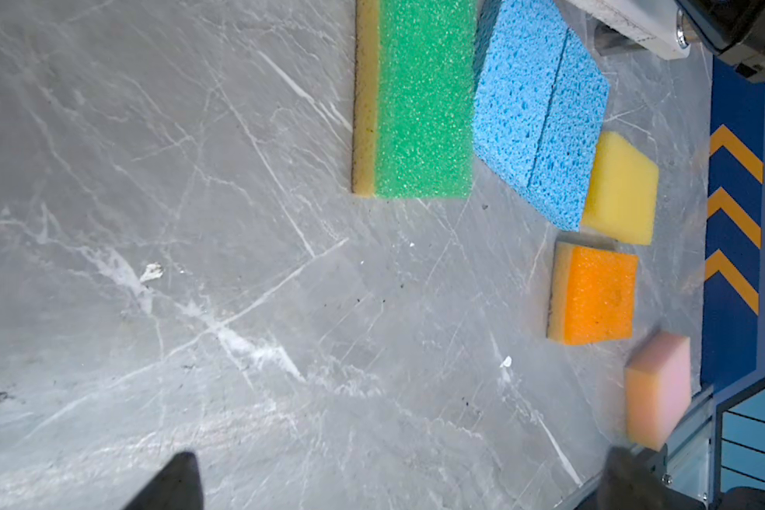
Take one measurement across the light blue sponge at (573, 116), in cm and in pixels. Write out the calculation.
Real size ≈ 12.6 cm
Edges: (549, 218), (589, 53)
Size in pixels = √((589 - 549)² + (218 - 53)²) = 170 px
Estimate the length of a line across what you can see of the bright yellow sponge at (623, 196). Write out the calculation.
Real size ≈ 7.4 cm
Edges: (614, 238), (634, 147)
Size in pixels = √((634 - 614)² + (238 - 147)²) = 93 px
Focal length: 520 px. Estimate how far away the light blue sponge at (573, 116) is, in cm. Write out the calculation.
Depth = focal length · real size / size in pixels = 520 · 12.6 / 170 = 38.5 cm
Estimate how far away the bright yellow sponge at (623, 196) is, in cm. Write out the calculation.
Depth = focal length · real size / size in pixels = 520 · 7.4 / 93 = 41.4 cm
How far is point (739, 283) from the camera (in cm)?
71.9
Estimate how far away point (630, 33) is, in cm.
35.7
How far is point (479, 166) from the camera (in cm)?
32.8
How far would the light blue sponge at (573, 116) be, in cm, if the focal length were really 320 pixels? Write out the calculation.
Depth = focal length · real size / size in pixels = 320 · 12.6 / 170 = 23.7 cm
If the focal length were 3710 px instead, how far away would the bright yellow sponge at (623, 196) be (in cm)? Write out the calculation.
Depth = focal length · real size / size in pixels = 3710 · 7.4 / 93 = 295.2 cm
